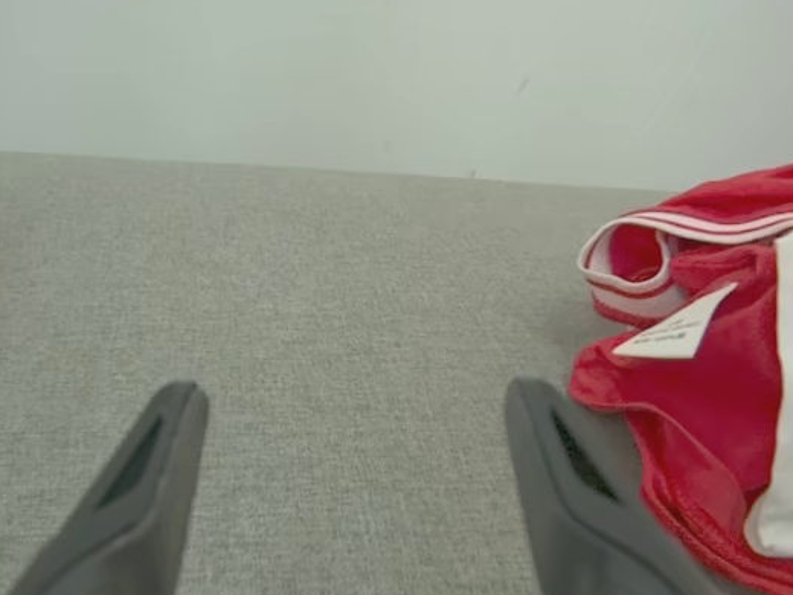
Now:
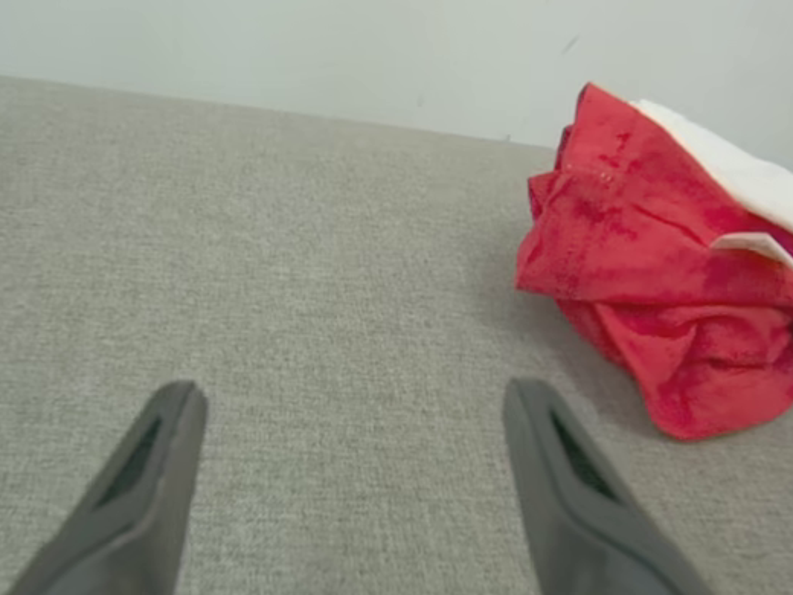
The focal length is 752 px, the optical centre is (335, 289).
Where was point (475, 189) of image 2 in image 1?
[436, 224]
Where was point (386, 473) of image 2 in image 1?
[366, 470]
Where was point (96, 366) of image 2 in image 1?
[111, 398]
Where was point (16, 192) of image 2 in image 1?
[27, 255]
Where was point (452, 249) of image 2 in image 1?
[416, 278]
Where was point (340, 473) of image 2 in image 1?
[327, 473]
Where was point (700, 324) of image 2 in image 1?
moved
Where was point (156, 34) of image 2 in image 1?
[138, 101]
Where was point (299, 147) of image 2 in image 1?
[276, 197]
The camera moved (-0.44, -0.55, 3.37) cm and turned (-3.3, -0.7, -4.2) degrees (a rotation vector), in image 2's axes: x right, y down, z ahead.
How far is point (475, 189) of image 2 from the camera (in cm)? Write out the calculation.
In image 1: (436, 224)
Lens distortion: small
Corrected for the turn = (436, 224) rotated by (3.3, 0.7, 4.2) degrees = (452, 188)
Parallax in x = 452 − 475 = -23 px
Pixels from centre = 452 − 335 = 117 px
Depth = (focal length × move right − pixels from centre × move ahead) / parallax = (752 × (-0.44) − 117 × 3.37) / (-23) = (-330.88 − 394.29) / (-23) = -725.17 / (-23) = 31.5 cm
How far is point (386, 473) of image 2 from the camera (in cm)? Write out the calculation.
In image 1: (366, 470)
Lens distortion: small
Corrected for the turn = (366, 470) rotated by (3.3, 0.7, 4.2) degrees = (363, 427)
Parallax in y = 427 − 473 = -46 px
Pixels from centre = 427 − 289 = 138 px
Depth = (focal length × move down − pixels from centre × move ahead) / parallax = (752 × (-0.55) − 138 × 3.37) / (-46) = (-413.6 − 465.06) / (-46) = -878.66 / (-46) = 19.1 cm
